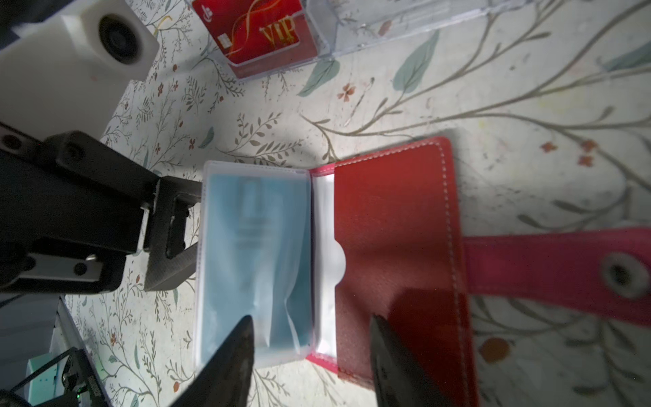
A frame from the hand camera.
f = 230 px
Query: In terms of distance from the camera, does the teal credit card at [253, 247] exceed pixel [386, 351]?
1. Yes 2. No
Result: 1
